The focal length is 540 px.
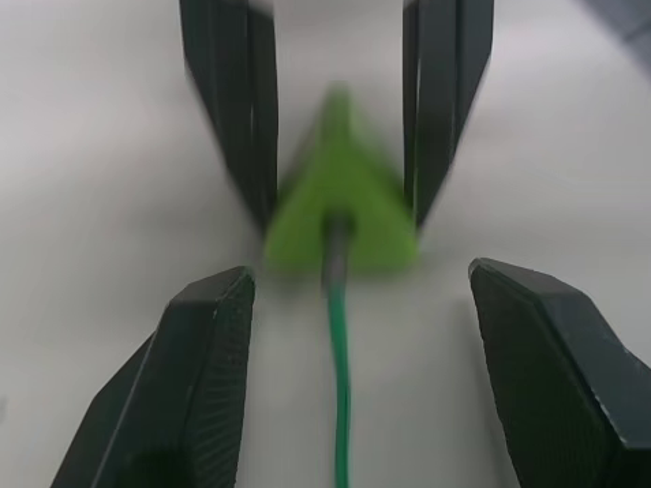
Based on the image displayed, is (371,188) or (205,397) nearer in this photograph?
(205,397)

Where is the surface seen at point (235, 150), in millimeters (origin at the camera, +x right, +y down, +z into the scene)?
(-18, -19, 106)

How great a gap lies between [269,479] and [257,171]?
2.24 inches

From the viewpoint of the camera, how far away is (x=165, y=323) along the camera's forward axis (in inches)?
2.73

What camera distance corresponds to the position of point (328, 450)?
9.4 cm

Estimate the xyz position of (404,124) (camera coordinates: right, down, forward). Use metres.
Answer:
(0.016, -0.024, 0.106)

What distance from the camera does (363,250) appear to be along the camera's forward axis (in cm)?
10.9

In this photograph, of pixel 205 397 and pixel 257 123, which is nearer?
pixel 205 397

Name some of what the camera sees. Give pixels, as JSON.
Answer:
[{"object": "lace", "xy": [340, 431]}]

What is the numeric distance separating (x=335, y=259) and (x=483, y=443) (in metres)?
0.04

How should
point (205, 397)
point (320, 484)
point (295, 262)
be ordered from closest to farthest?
point (205, 397), point (320, 484), point (295, 262)

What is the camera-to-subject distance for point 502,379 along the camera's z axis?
0.264ft

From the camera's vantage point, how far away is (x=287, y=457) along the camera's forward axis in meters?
0.09

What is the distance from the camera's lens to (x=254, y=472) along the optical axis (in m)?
0.09

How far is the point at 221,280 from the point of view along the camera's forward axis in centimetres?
8.6

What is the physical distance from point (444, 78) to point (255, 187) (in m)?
0.04

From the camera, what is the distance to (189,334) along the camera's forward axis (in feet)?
0.22
